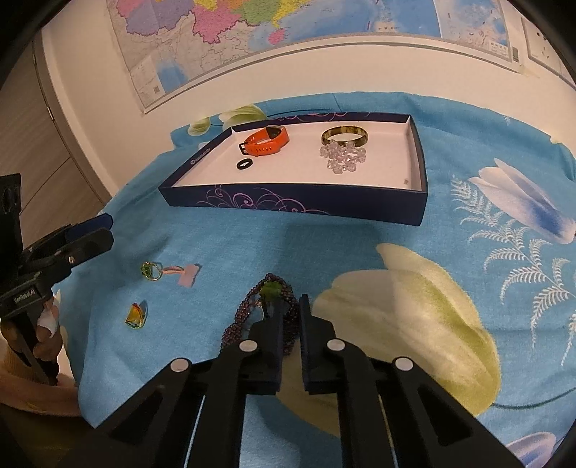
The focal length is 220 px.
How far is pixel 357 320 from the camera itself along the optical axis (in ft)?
0.379

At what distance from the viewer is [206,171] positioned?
301mm

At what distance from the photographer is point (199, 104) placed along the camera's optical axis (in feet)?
1.395

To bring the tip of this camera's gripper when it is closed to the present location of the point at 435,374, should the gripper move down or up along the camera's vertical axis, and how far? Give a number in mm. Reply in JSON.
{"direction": "down", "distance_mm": 27}

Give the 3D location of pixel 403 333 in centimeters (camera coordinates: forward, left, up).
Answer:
(10.2, -6.2, -4.6)

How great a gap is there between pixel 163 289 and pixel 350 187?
0.174 meters

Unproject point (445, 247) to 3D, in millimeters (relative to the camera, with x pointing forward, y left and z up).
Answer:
(127, -110, 1)

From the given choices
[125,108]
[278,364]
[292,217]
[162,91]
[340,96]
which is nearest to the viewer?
[278,364]

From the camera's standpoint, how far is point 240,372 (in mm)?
66

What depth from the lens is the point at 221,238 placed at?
0.630 ft

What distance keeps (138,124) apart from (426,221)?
85.1 centimetres

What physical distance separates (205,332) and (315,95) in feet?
1.300

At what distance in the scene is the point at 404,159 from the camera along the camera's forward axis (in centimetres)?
20.5

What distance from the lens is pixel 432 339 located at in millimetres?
93

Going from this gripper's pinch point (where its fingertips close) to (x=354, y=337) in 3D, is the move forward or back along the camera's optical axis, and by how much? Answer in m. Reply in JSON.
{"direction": "back", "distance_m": 0.019}

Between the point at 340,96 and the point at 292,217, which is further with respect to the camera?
the point at 340,96

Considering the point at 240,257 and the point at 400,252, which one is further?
the point at 240,257

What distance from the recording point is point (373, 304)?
0.389 ft

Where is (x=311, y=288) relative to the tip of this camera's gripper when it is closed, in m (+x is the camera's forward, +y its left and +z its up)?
(0.009, -0.013, 0.011)

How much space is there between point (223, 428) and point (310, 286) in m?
0.105

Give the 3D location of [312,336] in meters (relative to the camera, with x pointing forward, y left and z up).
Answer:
(0.086, -0.010, -0.036)

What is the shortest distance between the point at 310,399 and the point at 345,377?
47 mm

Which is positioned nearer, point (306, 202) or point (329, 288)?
point (329, 288)

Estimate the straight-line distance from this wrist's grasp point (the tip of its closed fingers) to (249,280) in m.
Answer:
0.041

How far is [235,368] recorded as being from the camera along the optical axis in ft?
0.215

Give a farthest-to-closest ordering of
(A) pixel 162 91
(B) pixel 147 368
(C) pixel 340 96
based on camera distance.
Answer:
(A) pixel 162 91, (C) pixel 340 96, (B) pixel 147 368

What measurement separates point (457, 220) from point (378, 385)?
14.6cm
